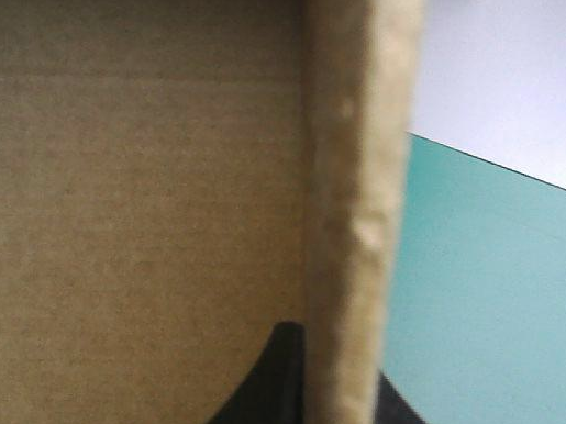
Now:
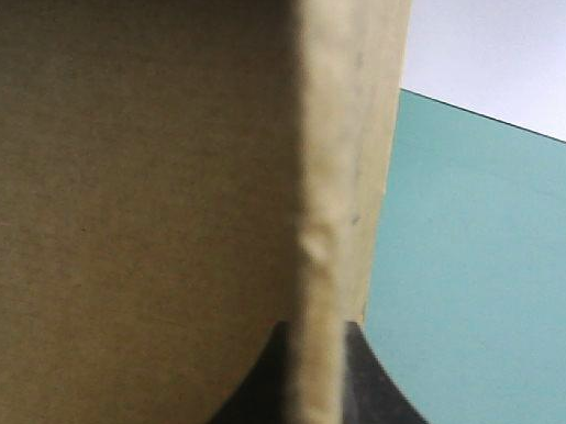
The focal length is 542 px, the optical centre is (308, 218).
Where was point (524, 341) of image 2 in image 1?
[514, 359]
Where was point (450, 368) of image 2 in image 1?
[445, 379]
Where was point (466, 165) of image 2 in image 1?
[473, 206]
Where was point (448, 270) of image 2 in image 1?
[450, 296]
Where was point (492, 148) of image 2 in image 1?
[497, 192]
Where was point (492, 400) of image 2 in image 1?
[481, 409]
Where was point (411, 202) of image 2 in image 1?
[421, 237]
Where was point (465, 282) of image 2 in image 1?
[464, 307]
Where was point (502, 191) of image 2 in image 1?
[504, 229]
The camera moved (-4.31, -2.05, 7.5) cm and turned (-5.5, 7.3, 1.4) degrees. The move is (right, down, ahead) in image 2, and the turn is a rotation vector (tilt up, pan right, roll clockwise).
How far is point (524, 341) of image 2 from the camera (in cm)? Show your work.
Same point in image 1: (514, 359)
Lens distortion: small
Corrected for the turn = (514, 359) rotated by (5.5, -7.3, -1.4) degrees = (438, 296)
Shift in x = 438 - 524 = -86 px
Pixels from centre = 438 - 308 = 130 px
Depth = (focal length × move right - pixels from centre × move ahead) / shift = (542 × (-4.31) - 130 × 7.5) / (-86) = (-2336.02 - 975) / (-86) = -3311.02 / (-86) = 38.5 cm
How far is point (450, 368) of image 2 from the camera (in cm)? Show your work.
Same point in image 1: (445, 379)
Lens distortion: small
Corrected for the turn = (445, 379) rotated by (5.5, -7.3, -1.4) degrees = (374, 318)
Shift in x = 374 - 450 = -76 px
Pixels from centre = 374 - 308 = 66 px
Depth = (focal length × move right - pixels from centre × move ahead) / shift = (542 × (-4.31) - 66 × 7.5) / (-76) = (-2336.02 - 495) / (-76) = -2831.02 / (-76) = 37.3 cm
